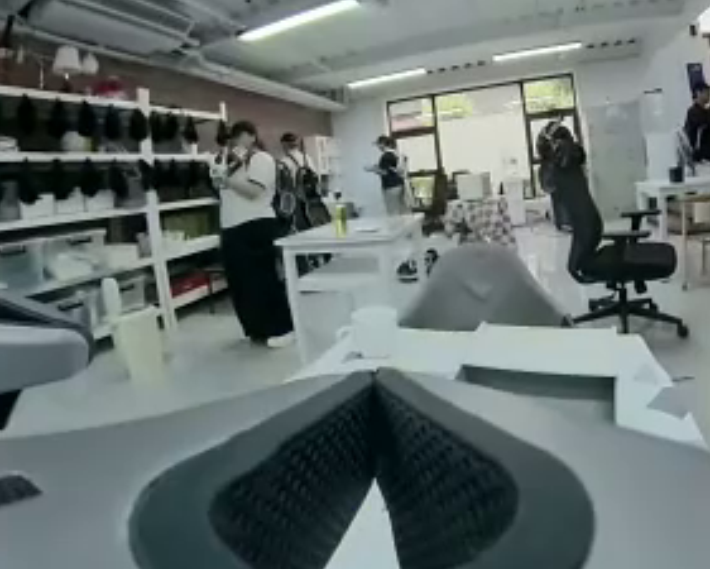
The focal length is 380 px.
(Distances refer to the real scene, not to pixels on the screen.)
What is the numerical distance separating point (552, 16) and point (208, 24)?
400.7cm

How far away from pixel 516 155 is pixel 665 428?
4.69m

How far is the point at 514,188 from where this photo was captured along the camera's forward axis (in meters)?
4.64

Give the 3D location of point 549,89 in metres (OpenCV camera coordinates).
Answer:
(2.542, -2.410, 4.111)

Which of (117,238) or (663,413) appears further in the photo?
(117,238)

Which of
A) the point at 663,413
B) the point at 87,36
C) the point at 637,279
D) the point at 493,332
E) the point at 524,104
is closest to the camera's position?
the point at 663,413

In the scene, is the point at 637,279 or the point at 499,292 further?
the point at 637,279

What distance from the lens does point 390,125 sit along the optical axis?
4.57 meters

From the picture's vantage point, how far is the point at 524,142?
434.9 centimetres

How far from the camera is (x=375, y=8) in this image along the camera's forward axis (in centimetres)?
328.1

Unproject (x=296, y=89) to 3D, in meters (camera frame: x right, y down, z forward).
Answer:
(-0.793, -2.496, 4.492)

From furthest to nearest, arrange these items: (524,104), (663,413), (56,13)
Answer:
(524,104), (56,13), (663,413)

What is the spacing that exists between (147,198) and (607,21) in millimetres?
5321

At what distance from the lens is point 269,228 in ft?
7.83

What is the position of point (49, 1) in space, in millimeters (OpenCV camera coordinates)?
(-2331, -1899, 1873)

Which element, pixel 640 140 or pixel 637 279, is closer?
pixel 637 279

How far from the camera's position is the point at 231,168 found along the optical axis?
224.4 centimetres

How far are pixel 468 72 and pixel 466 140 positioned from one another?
902 millimetres

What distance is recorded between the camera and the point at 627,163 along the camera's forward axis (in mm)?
4561

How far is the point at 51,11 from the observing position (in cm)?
198.1

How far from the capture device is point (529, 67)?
404.9 cm

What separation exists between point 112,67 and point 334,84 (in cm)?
270.8

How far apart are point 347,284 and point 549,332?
1295mm
